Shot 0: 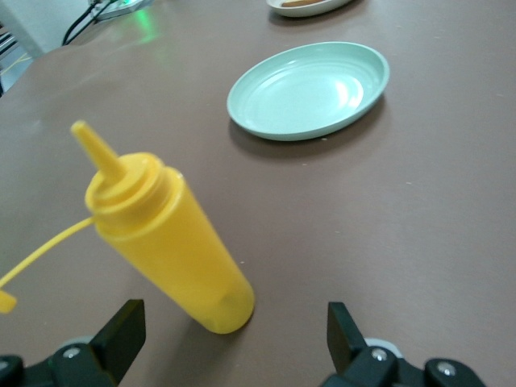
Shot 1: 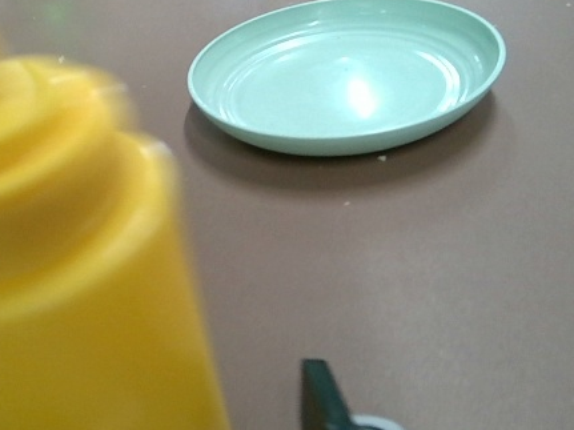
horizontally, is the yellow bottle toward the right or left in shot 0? left
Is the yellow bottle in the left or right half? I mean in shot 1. left
